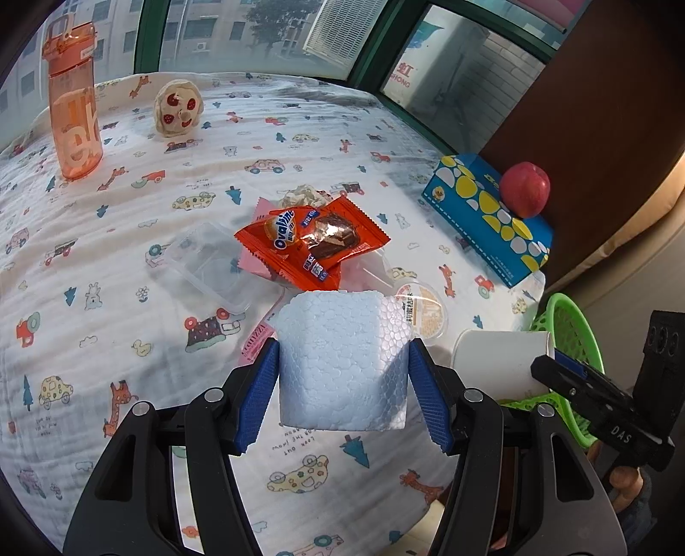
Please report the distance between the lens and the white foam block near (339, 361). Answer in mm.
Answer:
104 millimeters
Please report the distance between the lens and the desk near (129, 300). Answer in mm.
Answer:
171 millimeters
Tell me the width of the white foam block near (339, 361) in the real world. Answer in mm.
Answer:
57 millimeters
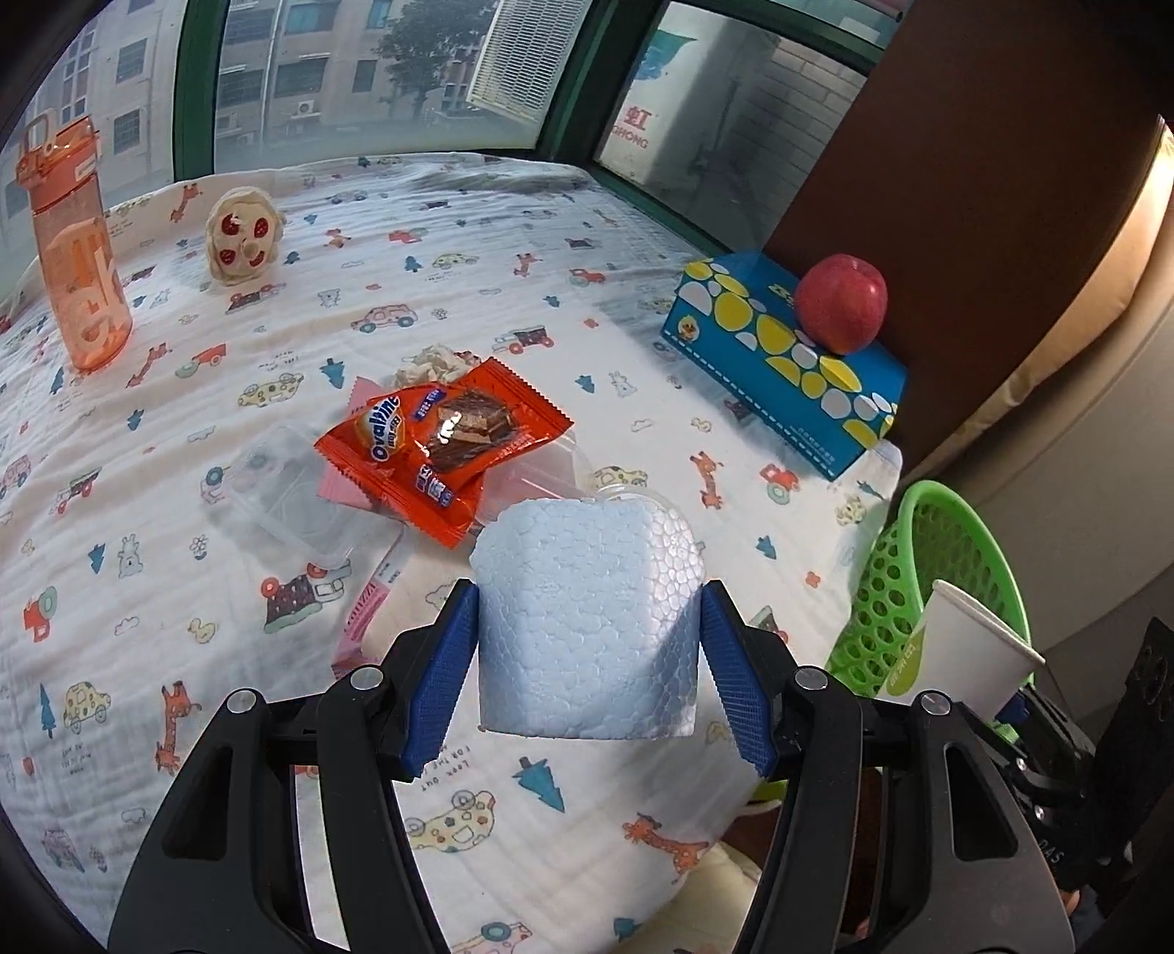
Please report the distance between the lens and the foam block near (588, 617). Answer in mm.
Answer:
105 millimeters
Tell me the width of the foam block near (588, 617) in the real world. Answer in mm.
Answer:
57 millimeters
